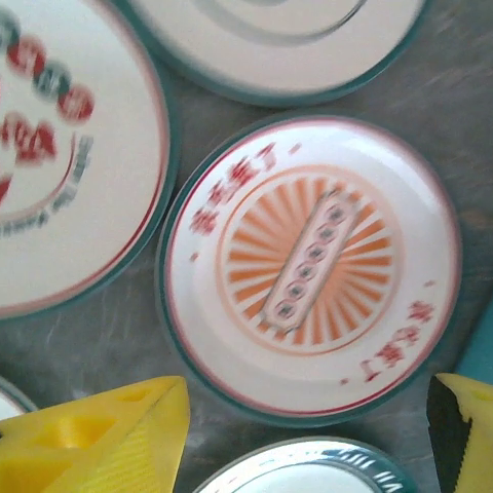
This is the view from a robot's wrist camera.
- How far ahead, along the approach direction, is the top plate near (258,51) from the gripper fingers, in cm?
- ~17.7 centimeters
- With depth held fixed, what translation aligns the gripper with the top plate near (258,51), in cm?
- 2.6 centimeters to the left / 7.3 centimeters up
